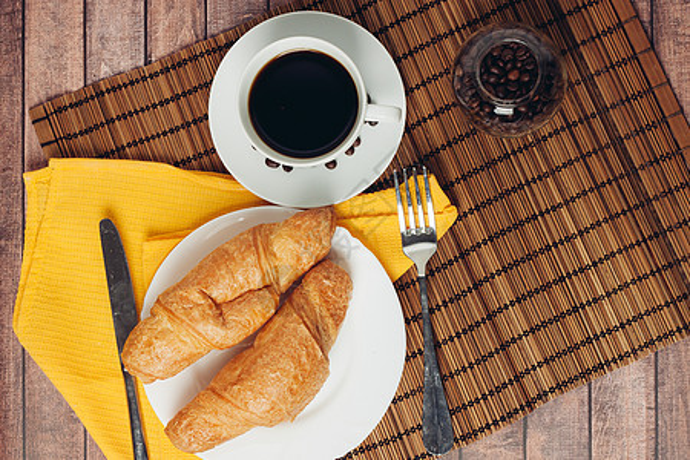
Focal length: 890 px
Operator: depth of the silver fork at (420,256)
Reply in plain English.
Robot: Depth: 636 mm.
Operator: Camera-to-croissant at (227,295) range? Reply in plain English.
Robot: Maybe 589 mm.
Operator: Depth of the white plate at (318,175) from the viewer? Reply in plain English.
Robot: Approximately 614 mm.
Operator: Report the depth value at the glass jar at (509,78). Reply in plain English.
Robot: Around 603 mm.
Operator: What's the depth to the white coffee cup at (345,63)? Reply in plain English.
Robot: Approximately 585 mm.
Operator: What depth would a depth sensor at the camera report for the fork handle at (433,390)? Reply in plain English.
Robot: Approximately 640 mm.
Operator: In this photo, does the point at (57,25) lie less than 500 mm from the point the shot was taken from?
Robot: nope
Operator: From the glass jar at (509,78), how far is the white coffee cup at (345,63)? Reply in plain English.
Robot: Approximately 113 mm.
